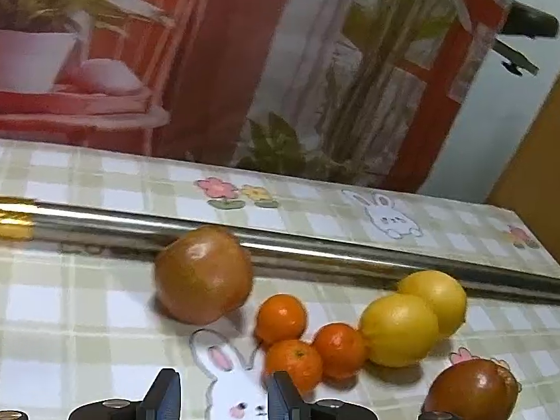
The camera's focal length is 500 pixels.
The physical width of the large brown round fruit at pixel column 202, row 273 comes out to 6.4 cm.
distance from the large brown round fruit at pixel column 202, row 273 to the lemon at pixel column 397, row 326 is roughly 14.2 cm
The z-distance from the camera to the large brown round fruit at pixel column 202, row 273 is 30.3 cm.
